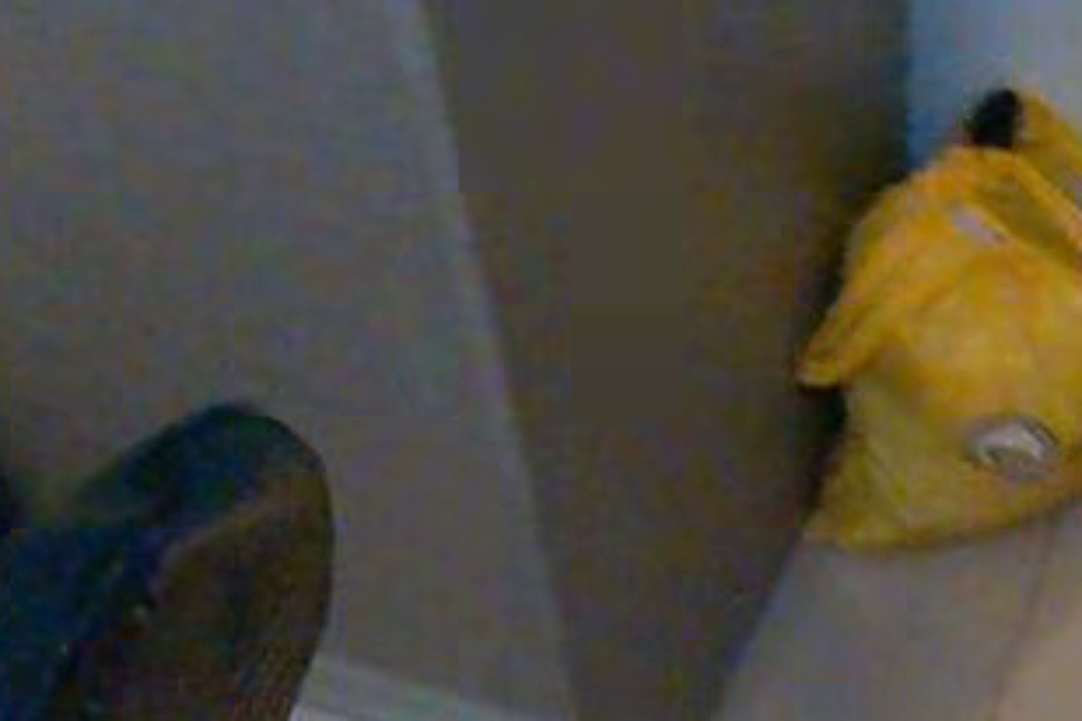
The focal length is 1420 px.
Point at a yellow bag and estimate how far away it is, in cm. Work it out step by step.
Position in the image: (989, 337)
Edges: (863, 219), (1078, 495)
Span in pixels = √((1078 - 863)² + (495 - 219)²) = 350 px
True span ≈ 24.4 cm
Depth = focal length · true span / span in pixels = 1420 · 24.4 / 350 = 99.0 cm
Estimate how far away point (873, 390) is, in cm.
96.0
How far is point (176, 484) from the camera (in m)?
0.081
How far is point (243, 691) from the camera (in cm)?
8.6
